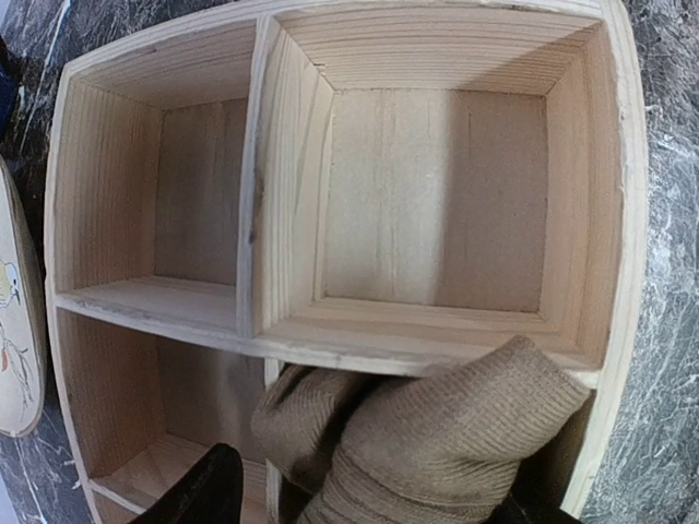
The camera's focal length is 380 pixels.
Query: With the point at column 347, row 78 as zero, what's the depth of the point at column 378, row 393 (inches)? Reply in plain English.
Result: -1.2 inches.
